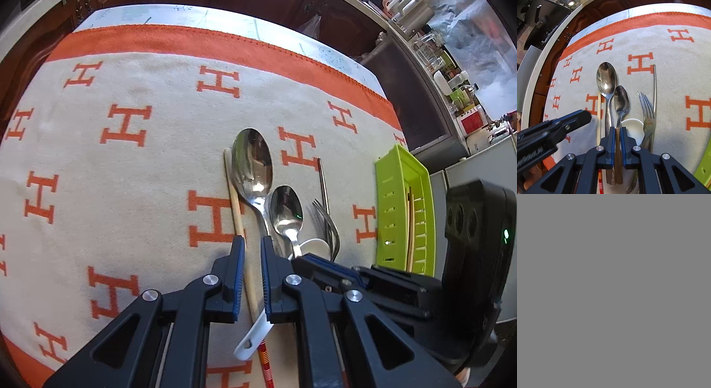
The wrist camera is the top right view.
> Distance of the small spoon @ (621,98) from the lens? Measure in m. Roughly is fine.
It's roughly 0.14 m from the lens.
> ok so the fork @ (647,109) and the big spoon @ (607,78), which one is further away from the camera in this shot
The farther one is the big spoon.
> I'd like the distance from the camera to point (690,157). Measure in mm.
Point (690,157) sits about 73 mm away.
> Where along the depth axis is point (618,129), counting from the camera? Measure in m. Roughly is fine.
It's 0.12 m away.
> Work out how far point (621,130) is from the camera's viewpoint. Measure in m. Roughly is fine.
Around 0.11 m.
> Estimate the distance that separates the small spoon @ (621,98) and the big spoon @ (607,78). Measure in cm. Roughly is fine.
My estimate is 5 cm.
